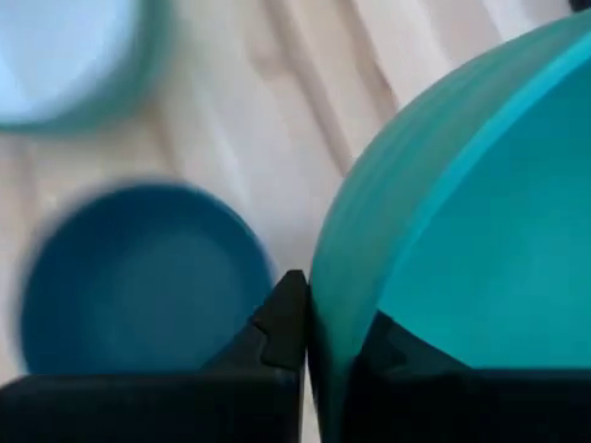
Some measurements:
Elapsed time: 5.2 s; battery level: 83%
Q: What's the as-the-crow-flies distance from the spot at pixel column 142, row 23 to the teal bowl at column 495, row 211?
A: ~218 mm
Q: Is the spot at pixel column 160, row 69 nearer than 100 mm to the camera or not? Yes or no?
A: No
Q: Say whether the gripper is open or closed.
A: Closed on a bowl's rim
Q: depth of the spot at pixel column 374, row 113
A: ~276 mm
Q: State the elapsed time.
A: 5.2 s
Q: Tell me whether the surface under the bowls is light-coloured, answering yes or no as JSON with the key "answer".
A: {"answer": "yes"}
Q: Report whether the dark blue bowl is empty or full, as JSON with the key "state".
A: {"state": "empty"}
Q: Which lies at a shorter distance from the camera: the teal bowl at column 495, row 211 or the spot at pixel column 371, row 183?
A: The spot at pixel column 371, row 183
